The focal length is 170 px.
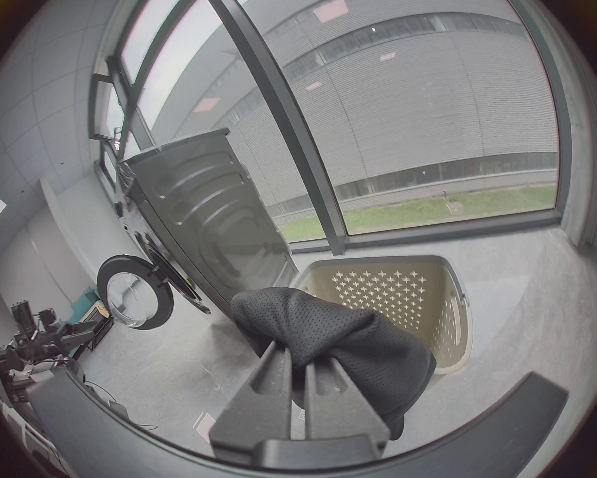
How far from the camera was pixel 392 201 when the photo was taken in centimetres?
84.0

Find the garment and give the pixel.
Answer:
[332, 336]

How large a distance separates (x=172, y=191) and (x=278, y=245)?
0.439 metres

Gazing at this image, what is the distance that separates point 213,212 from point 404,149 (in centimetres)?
85.1

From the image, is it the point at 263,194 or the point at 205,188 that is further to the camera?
the point at 263,194

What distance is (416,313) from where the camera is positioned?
418mm

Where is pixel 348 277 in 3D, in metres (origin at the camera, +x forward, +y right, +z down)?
(0.466, 0.144, 0.111)

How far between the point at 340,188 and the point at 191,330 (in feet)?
4.400

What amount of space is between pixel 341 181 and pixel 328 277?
23.81 inches

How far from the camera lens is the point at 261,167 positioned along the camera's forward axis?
3.302ft

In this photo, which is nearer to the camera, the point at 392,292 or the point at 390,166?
the point at 392,292

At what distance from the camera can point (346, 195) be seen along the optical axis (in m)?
0.929

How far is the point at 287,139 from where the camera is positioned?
2.317 feet

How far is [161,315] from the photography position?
27.91 inches

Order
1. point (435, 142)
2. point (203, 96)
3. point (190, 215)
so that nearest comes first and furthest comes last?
point (190, 215), point (435, 142), point (203, 96)

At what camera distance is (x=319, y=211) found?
2.872 feet

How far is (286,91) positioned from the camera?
2.123 feet

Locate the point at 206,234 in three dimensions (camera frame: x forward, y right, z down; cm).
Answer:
(45.2, -26.5, -1.2)
